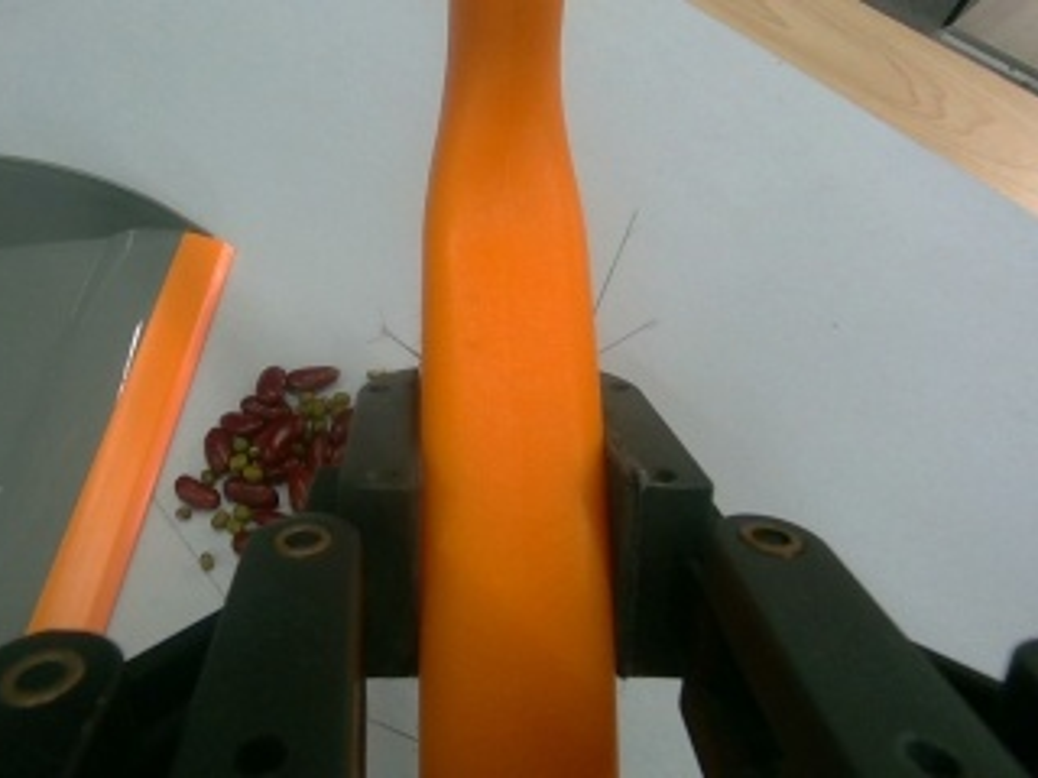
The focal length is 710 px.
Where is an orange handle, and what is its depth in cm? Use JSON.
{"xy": [520, 718], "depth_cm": 7.4}
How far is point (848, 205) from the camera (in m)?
0.257
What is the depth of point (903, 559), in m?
0.196
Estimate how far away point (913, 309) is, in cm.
23.6
